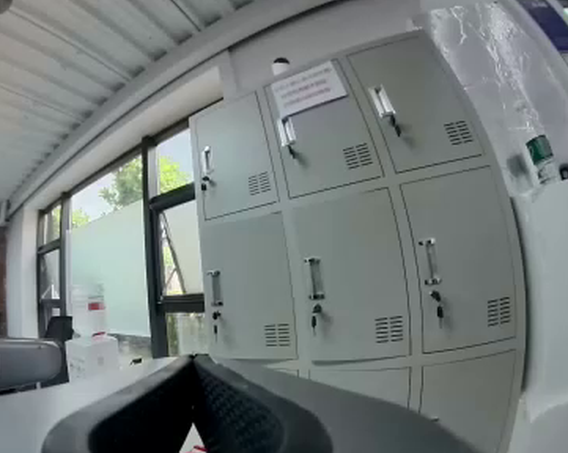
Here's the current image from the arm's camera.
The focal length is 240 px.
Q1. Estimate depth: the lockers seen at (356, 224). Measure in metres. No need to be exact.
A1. 0.6 m

